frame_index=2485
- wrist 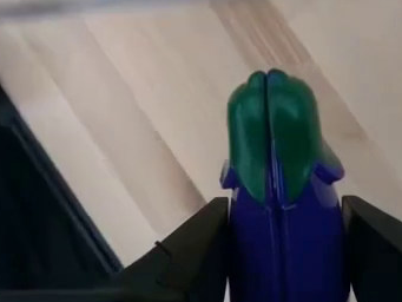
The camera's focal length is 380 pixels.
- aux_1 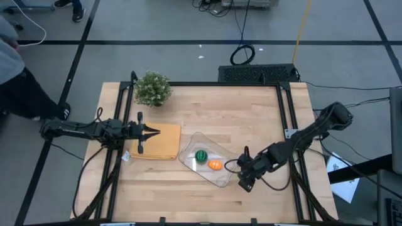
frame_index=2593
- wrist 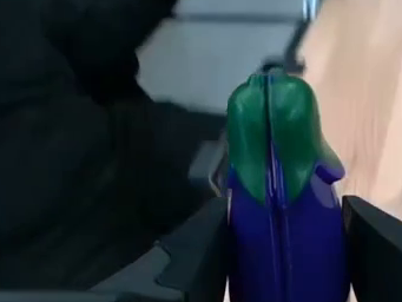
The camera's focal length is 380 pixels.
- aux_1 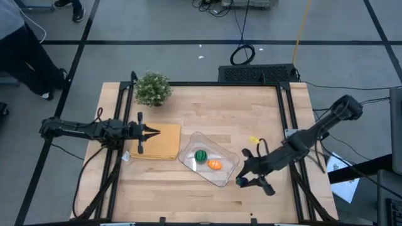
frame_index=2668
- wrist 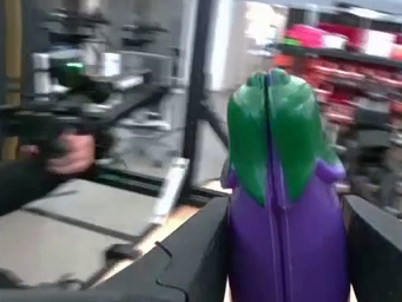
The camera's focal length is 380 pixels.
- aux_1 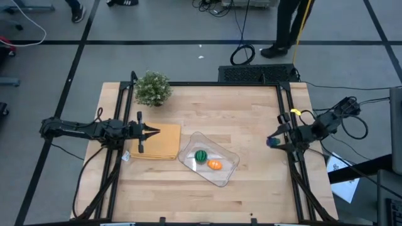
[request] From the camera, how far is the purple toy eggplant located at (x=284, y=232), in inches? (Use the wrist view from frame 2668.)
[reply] From the lens, the purple toy eggplant located at (x=284, y=232) is about 3.2 inches away.
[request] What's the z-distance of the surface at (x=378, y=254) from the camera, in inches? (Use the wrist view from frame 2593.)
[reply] The estimated depth of the surface at (x=378, y=254) from the camera is 3.0 inches.
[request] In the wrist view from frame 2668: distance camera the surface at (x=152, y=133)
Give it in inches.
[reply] The estimated depth of the surface at (x=152, y=133) from the camera is 143.1 inches.
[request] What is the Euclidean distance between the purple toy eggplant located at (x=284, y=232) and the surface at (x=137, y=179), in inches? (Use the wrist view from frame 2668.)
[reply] The purple toy eggplant located at (x=284, y=232) and the surface at (x=137, y=179) are 33.1 inches apart.
